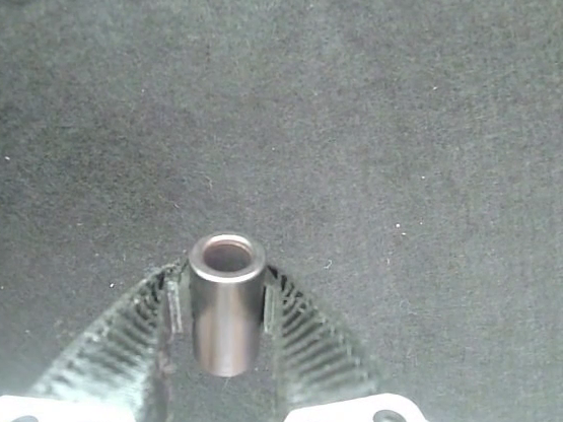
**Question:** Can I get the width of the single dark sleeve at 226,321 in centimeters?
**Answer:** 1.9 centimetres

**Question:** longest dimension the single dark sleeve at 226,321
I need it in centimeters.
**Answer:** 4.1 centimetres

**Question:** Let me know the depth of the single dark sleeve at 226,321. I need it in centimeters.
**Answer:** 11.8 centimetres

